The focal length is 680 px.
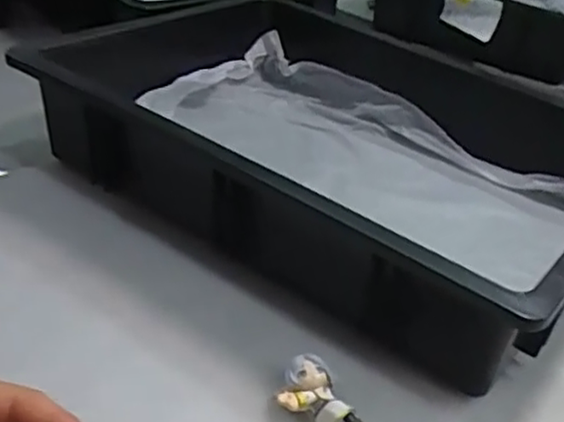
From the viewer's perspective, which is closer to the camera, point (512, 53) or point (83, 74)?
point (83, 74)

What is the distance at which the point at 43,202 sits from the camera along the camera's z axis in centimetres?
56.1

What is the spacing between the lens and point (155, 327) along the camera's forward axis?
1.475ft

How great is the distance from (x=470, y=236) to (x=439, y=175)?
0.09 m

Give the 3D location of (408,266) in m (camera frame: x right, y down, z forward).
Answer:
(0.074, 0.032, 0.387)

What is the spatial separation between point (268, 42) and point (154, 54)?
14.4cm

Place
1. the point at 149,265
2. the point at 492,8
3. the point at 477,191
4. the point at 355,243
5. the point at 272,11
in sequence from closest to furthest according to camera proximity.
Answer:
the point at 355,243 → the point at 149,265 → the point at 477,191 → the point at 272,11 → the point at 492,8

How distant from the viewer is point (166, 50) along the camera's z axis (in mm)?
665

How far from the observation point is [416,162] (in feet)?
2.11

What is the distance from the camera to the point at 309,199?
0.41 meters

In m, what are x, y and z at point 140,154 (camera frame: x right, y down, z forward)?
(-0.099, -0.039, 0.501)

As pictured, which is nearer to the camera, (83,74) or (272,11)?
(83,74)

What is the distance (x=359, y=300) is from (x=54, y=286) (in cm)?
20.9

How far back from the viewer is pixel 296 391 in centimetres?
37.6

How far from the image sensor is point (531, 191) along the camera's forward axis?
0.60 meters

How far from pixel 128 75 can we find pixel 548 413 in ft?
1.45

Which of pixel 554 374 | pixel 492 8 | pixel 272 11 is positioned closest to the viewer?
pixel 554 374

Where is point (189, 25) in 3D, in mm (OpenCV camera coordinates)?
(-89, -182, 700)

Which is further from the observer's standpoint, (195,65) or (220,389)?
(195,65)

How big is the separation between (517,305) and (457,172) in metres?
0.30

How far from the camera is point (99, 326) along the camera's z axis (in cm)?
44.8

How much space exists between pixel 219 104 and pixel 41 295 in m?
0.31

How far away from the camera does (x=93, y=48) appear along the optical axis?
22.93 inches
